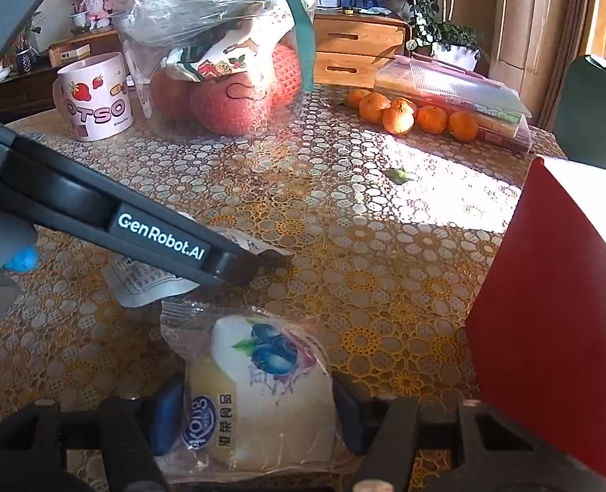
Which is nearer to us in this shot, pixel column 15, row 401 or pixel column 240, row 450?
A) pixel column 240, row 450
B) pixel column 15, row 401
A

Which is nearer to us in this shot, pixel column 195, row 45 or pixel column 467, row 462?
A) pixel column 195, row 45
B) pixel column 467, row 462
B

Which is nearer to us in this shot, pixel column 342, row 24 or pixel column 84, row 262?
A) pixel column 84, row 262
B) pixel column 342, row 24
A

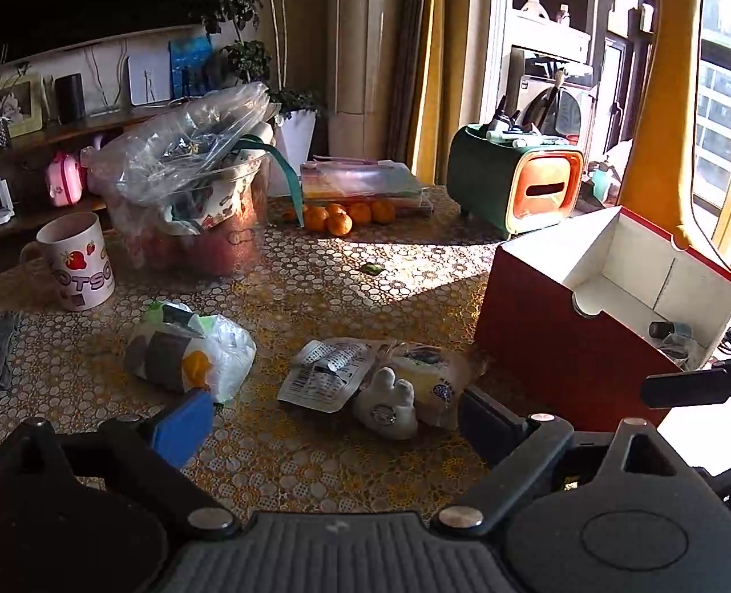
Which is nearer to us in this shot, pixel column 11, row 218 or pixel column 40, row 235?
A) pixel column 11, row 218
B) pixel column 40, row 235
B

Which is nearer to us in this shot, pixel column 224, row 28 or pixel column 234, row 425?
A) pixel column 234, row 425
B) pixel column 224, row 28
A

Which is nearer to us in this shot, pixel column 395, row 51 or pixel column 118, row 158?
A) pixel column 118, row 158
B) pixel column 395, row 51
A

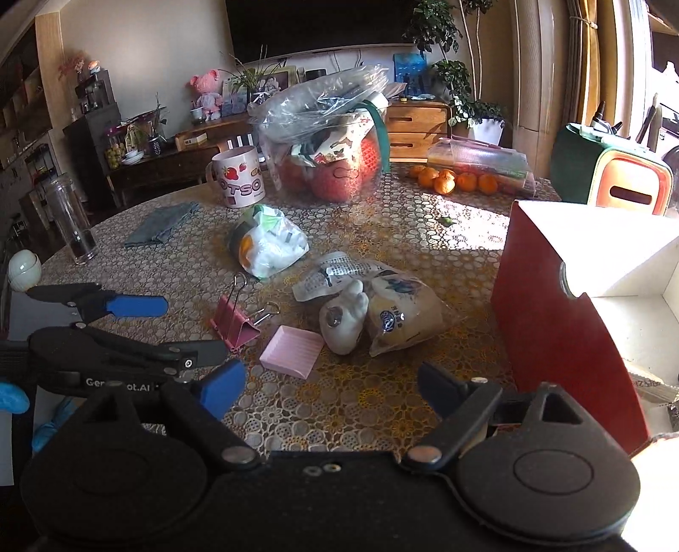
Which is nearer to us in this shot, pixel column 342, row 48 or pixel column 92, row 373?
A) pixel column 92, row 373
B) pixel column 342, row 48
A

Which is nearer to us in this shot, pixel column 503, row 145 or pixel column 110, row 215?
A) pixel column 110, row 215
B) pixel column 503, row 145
B

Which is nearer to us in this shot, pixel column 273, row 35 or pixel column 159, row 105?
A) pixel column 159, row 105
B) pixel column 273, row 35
B

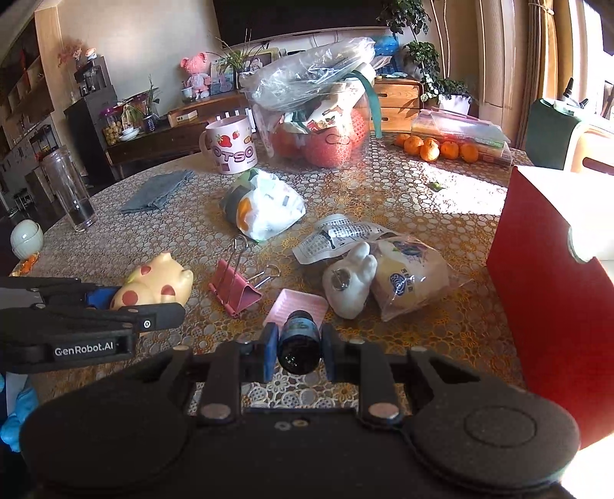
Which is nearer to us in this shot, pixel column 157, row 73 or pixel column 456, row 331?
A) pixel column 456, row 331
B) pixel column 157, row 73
A

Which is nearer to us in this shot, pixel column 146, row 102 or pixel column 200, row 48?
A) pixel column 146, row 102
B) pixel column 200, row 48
B

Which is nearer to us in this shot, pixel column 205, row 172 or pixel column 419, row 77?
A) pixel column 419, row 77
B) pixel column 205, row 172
B

